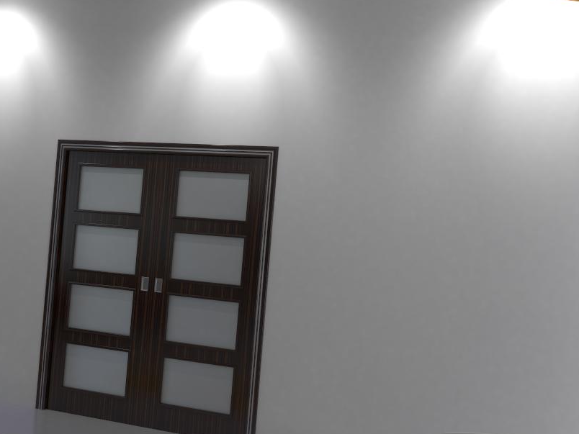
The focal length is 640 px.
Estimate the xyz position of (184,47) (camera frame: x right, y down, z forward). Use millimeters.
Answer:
(-755, -1222, 4605)

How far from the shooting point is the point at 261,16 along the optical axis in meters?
4.47

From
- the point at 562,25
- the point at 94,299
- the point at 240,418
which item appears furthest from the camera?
the point at 94,299

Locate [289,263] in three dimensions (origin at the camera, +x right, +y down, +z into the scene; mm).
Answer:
(-4, 311, 4298)

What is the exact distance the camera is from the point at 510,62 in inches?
158

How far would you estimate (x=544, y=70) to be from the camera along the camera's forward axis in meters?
3.96

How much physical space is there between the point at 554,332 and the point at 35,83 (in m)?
4.09

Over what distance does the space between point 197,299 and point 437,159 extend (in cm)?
189

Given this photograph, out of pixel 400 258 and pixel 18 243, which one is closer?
pixel 400 258

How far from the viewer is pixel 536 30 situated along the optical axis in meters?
3.99

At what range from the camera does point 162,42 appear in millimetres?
4656

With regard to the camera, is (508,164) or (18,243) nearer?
(508,164)

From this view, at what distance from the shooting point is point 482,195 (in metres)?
4.00

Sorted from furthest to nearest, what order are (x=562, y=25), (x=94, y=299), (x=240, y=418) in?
1. (x=94, y=299)
2. (x=240, y=418)
3. (x=562, y=25)

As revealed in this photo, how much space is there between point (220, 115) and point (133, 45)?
0.90m

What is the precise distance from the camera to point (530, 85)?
3.97 metres

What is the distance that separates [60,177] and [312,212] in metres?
1.98

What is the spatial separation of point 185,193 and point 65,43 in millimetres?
1545

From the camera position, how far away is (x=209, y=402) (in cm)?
442

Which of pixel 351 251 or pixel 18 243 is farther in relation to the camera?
pixel 18 243

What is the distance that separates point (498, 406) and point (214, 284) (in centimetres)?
199

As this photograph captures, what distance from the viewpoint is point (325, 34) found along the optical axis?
433 centimetres

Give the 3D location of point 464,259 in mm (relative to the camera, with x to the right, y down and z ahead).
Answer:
(1082, 265, 4008)
